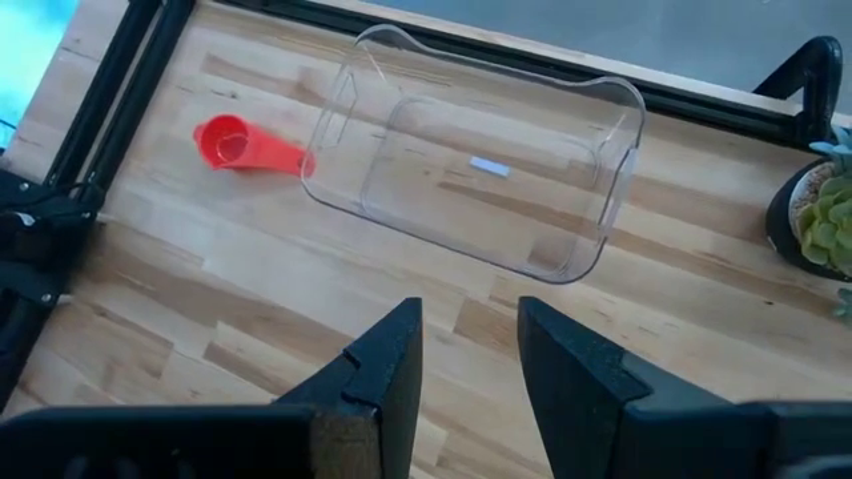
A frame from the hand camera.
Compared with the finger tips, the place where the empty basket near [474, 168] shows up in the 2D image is higher.
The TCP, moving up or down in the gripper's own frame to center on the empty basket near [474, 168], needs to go 3 cm down.
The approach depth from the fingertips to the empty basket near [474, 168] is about 36 cm.
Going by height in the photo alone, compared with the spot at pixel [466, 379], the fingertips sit higher.
